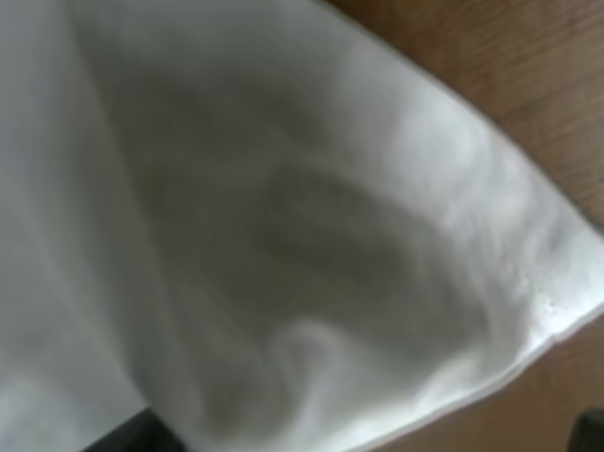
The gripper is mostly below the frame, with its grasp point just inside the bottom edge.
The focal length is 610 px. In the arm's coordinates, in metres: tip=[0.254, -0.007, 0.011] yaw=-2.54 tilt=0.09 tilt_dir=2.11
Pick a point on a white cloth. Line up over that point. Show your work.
White cloth: pixel (151, 199)
Where the gripper would land: (375, 362)
Offset right in the picture ≈ -0.036 m
Offset up in the picture ≈ 0.032 m
Picture right, in the arm's axes = (cos(yaw), sin(yaw)) = (cos(-2.54), sin(-2.54)) = (-0.824, -0.566)
Picture up, in the arm's axes = (-sin(yaw), cos(yaw)) = (0.566, -0.824)
Move = offset right × picture right + offset up × picture up = -0.036 × (-0.824, -0.566) + 0.032 × (0.566, -0.824) = (0.048, -0.006) m
New position = tip + move = (0.254, -0.007) + (0.048, -0.006) = (0.302, -0.013) m
Length of the move = √(0.048² + (-0.006)²) = 0.048 m
Lined up already (within 0.02 m)? 0.048 ≥ 0.02, so no
